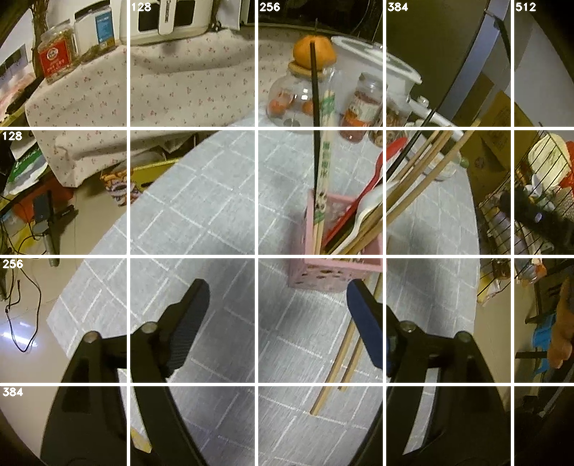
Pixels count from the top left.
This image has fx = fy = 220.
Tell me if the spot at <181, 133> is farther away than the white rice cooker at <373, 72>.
Yes.
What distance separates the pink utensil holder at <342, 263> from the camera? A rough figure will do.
17 centimeters.
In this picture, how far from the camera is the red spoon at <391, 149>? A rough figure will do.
18 centimeters.
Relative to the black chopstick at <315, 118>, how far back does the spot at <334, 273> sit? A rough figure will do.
3 centimeters.
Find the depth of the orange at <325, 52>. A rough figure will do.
29 centimeters.
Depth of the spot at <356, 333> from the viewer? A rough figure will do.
24 centimeters.
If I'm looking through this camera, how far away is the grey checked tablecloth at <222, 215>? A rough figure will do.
29 centimeters.
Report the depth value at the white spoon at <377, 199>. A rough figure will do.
18 centimeters.
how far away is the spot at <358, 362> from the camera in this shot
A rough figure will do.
22 centimeters.
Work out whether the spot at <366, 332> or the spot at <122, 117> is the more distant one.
The spot at <122, 117>.
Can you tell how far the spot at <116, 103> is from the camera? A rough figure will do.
36 centimeters.
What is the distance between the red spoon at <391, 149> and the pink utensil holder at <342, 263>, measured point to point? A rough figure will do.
11 centimeters.
